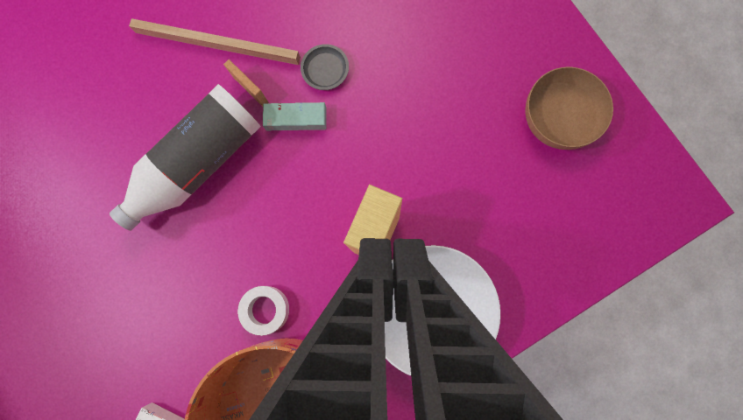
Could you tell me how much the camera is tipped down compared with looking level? 81°
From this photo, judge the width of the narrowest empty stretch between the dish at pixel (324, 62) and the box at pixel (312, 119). 19 mm
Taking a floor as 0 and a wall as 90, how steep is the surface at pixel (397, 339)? 47°
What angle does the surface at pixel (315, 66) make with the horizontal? 0°
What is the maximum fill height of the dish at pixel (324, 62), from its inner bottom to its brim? 7 mm
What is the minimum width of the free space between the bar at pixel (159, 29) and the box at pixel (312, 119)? 57 mm
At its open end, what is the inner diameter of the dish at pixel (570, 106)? 93 mm
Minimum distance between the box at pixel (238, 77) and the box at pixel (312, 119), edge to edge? 4 mm
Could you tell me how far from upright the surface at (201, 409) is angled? 1°
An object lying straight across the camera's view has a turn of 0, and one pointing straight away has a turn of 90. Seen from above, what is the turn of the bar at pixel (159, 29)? 13°
